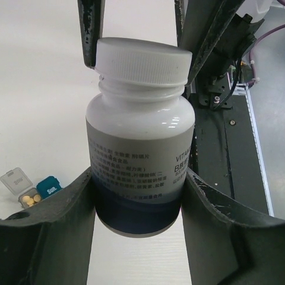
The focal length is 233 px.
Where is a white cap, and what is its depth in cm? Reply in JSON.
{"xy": [144, 59], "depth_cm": 8.0}
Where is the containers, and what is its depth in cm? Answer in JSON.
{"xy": [40, 190], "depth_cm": 33.2}
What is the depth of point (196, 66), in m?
0.103
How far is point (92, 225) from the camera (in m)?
0.129
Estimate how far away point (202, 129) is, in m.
0.435
